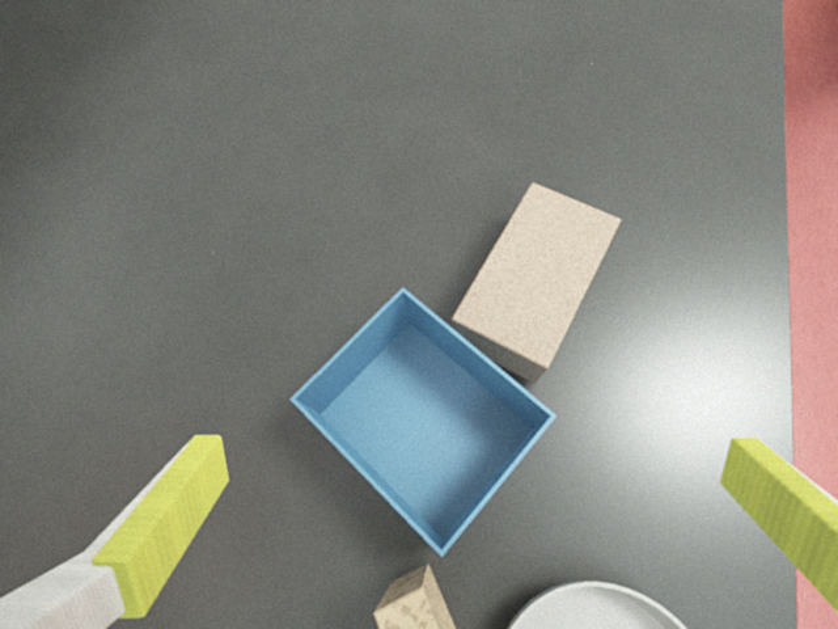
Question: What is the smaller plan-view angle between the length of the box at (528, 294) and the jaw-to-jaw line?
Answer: Around 60 degrees.

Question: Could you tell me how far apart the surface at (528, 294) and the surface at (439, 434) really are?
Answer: Around 9.1 cm.

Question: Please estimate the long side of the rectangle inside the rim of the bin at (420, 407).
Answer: Around 9.4 cm.

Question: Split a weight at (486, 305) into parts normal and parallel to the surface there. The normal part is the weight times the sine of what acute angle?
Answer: Around 90 degrees.

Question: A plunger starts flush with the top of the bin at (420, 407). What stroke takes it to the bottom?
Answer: Around 4.7 cm.

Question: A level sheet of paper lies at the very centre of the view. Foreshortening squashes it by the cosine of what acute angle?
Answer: Around 22 degrees.

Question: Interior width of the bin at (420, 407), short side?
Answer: Around 7.5 cm.

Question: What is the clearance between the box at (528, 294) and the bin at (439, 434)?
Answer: Around 0.7 cm.

